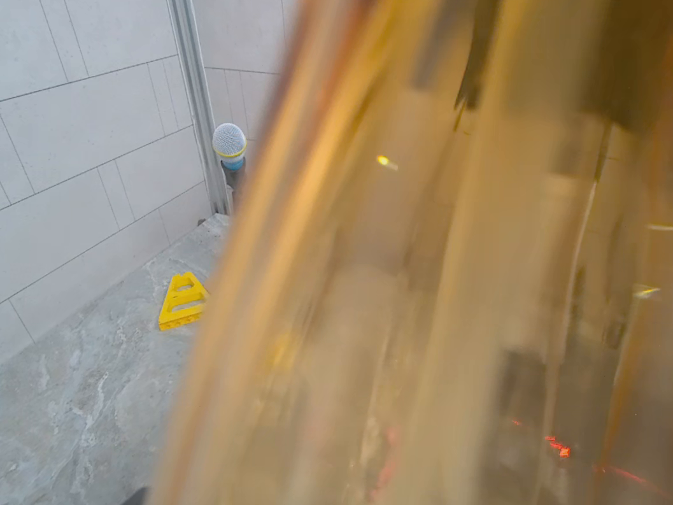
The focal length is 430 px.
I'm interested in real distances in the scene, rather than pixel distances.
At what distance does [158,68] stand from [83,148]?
19.5 centimetres

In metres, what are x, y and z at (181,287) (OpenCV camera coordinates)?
(-0.269, 0.059, 0.766)

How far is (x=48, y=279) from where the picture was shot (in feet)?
2.345

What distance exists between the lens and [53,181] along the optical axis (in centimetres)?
68.7

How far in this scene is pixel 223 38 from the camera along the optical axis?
2.732 ft

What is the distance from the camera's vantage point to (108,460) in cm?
51.9

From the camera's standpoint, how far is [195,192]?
0.940 meters

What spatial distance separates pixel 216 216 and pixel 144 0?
398 millimetres

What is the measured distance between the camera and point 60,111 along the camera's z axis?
67.4 centimetres

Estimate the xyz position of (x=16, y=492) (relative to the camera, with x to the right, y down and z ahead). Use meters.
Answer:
(-0.354, 0.250, 0.493)

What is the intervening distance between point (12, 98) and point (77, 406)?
40.4cm

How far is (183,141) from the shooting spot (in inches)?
34.66

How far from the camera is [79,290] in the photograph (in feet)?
2.510

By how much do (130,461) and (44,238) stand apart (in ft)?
1.230

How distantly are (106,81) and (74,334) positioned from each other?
1.254ft

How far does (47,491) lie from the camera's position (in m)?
0.493

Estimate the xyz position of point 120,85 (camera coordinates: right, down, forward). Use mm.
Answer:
(-362, -263, 742)

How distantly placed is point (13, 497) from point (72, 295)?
0.338 m
